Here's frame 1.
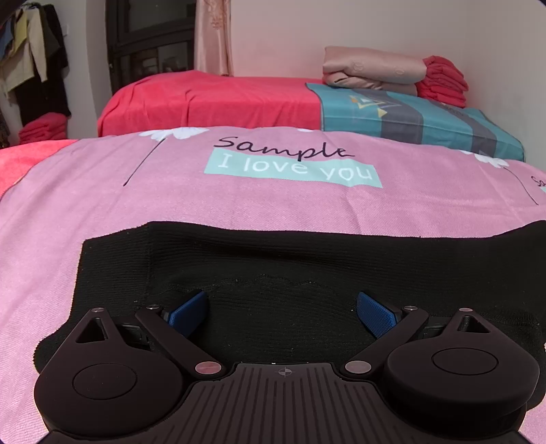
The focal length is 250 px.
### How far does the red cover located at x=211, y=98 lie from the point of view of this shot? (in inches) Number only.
28.1

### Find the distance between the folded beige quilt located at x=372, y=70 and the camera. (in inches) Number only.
35.0

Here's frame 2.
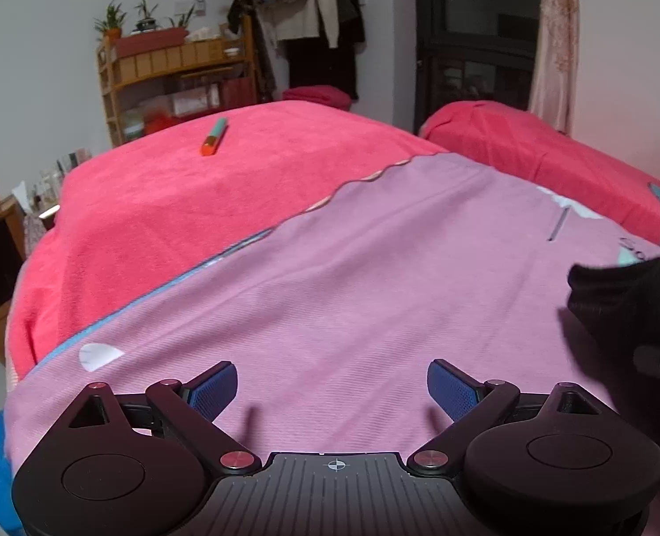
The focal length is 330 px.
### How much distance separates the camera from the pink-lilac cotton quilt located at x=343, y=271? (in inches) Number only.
10.4

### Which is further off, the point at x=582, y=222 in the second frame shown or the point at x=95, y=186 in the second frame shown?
point at x=582, y=222 in the second frame shown

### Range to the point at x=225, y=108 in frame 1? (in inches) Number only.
27.9

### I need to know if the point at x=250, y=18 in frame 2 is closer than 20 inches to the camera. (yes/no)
No.

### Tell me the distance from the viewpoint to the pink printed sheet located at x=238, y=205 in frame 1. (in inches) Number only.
8.9

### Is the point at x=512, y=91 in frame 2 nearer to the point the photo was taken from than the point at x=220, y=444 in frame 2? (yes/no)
No.

